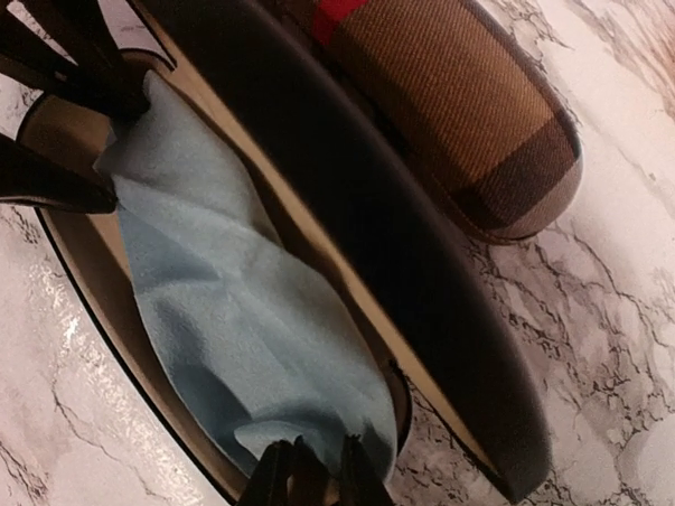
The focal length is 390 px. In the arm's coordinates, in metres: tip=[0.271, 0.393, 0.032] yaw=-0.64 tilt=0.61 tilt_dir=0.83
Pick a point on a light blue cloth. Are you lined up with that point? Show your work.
Light blue cloth: at (264, 355)
Where the gripper would land if lowered straight down: (308, 440)
Gap right in the image ≈ -0.013 m
Gap up in the image ≈ 0.029 m
Image right, in the arm's axes = (cos(yaw), sin(yaw)) = (cos(-0.64), sin(-0.64)) = (0.802, -0.597)
Image up, in the arm's axes = (-sin(yaw), cos(yaw)) = (0.597, 0.802)
Move = gap right * image right + gap up * image up = -0.013 * (0.802, -0.597) + 0.029 * (0.597, 0.802) = (0.007, 0.031) m
Target = tip + move = (0.271, 0.393) + (0.007, 0.031) = (0.278, 0.424) m
Distance to move = sqrt(0.007^2 + 0.031^2) = 0.032 m
Lined up (within 0.02 m)? 0.032 >= 0.02, so no
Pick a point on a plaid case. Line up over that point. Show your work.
Plaid case: at (460, 101)
Where the gripper would land if lowered straight down: (308, 440)
Gap right in the image ≈ 0.039 m
Gap up in the image ≈ 0.095 m
Image right, in the arm's axes = (cos(yaw), sin(yaw)) = (cos(-0.64), sin(-0.64)) = (0.802, -0.597)
Image up, in the arm's axes = (-sin(yaw), cos(yaw)) = (0.597, 0.802)
Move = gap right * image right + gap up * image up = 0.039 * (0.802, -0.597) + 0.095 * (0.597, 0.802) = (0.088, 0.053) m
Target = tip + move = (0.271, 0.393) + (0.088, 0.053) = (0.359, 0.446) m
Distance to move = sqrt(0.088^2 + 0.053^2) = 0.103 m
Lined up before the move (within 0.02 m)? 0.103 >= 0.02, so no
